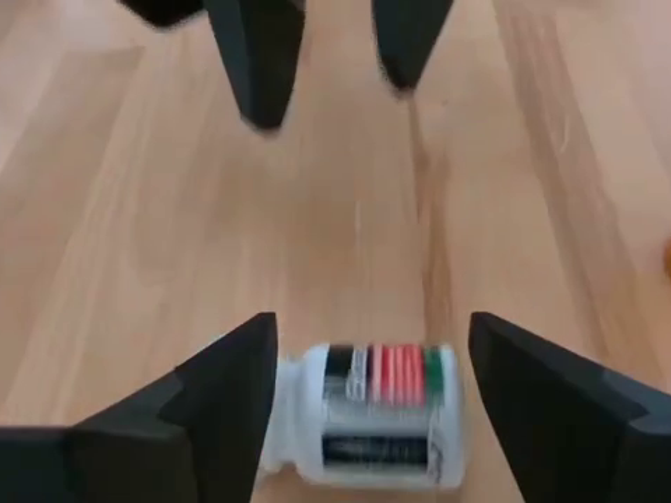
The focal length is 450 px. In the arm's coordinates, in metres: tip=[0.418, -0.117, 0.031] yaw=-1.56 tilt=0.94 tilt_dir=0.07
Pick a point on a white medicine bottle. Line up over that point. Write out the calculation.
White medicine bottle: at (376, 410)
Spot straight below the gripper: (377, 345)
Gap right in the picture ~ -0.001 m
Gap up in the picture ~ -0.016 m
Picture right, in the arm's axes = (cos(yaw), sin(yaw)) = (cos(-1.56), sin(-1.56)) = (0.011, -1.000)
Picture up, in the arm's axes = (-sin(yaw), cos(yaw)) = (1.000, 0.011)
Move = gap right * picture right + gap up * picture up = -0.001 * (0.011, -1.000) + (-0.016) * (1.000, 0.011) = (-0.016, 0.001) m
New position = tip + move = (0.418, -0.117) + (-0.016, 0.001) = (0.402, -0.116) m
Length of the move = sqrt((-0.016)**2 + 0.001**2) = 0.016 m
Already lined up (within 0.02 m)? 0.016 < 0.02, so yes
